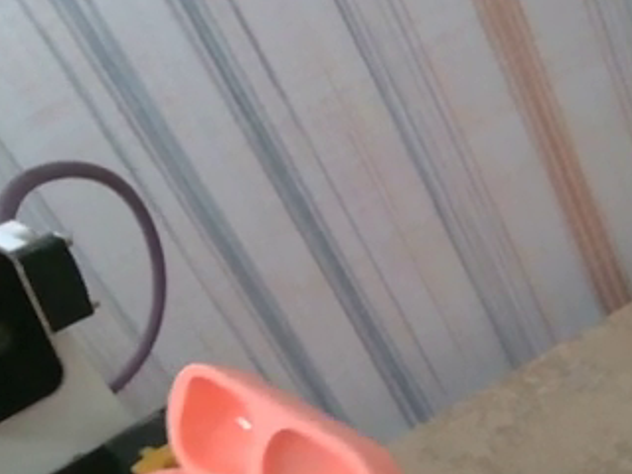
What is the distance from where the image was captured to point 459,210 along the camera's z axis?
2.303 feet

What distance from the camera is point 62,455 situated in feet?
0.658

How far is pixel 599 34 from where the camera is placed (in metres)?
0.679

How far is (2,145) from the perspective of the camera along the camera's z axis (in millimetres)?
643

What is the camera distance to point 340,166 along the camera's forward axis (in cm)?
67.9

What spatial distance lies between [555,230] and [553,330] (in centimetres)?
10.1

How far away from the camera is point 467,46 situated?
0.668 meters

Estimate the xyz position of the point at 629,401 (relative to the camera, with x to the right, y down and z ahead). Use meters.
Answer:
(0.235, 0.123, 0.557)

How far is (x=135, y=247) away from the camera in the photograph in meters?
0.673

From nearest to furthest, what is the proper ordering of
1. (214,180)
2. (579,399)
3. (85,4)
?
1. (579,399)
2. (85,4)
3. (214,180)

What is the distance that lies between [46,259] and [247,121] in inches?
18.44

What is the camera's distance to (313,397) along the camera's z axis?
72.6cm

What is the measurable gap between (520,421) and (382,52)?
324mm

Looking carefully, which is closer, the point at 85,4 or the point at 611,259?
the point at 85,4

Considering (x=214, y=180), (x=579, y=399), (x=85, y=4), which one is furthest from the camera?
(x=214, y=180)

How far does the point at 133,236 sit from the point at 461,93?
0.303 metres

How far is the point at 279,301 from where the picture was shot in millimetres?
700

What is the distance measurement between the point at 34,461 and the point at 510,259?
582mm

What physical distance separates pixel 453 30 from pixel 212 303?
310mm

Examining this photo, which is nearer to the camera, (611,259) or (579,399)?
(579,399)

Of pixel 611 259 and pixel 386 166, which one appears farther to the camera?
pixel 611 259

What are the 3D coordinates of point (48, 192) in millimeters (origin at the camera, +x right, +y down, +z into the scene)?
(-214, -34, 654)

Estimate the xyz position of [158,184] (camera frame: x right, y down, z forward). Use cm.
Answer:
(-12.8, -4.1, 66.4)
